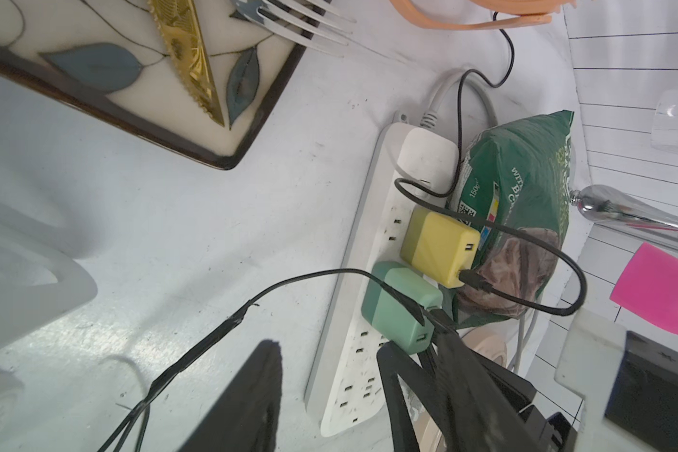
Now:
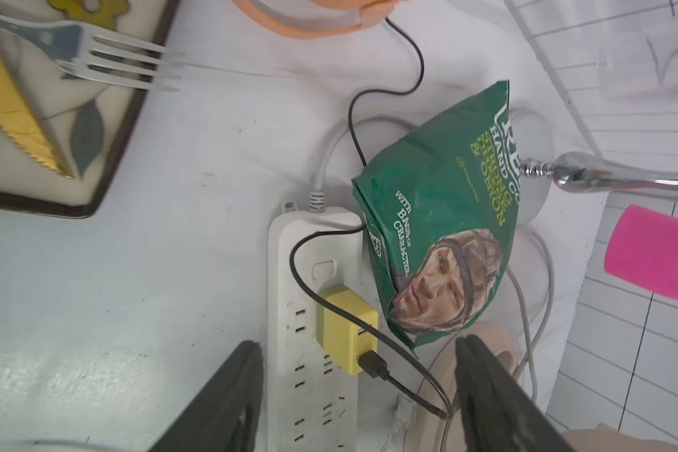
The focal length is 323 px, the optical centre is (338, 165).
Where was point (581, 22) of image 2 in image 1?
[623, 66]
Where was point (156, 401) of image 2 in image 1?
[228, 366]
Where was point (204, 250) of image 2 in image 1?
[298, 220]
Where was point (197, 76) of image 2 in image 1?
[332, 42]
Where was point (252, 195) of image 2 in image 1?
[347, 173]
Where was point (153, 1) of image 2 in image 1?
out of view
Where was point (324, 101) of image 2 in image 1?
[420, 92]
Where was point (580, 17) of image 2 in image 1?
[624, 62]
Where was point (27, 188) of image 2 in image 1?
[185, 127]
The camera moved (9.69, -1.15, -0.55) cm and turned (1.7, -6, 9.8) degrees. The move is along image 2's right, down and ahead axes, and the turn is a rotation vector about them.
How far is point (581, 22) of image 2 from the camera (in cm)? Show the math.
In image 1: (623, 66)
Lens distortion: small, but non-square pixels can throw off triangulation
Depth ≈ 39.5 cm
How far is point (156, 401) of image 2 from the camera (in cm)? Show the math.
In image 1: (228, 366)
Lens distortion: small, but non-square pixels can throw off triangulation
Depth ≈ 21.9 cm
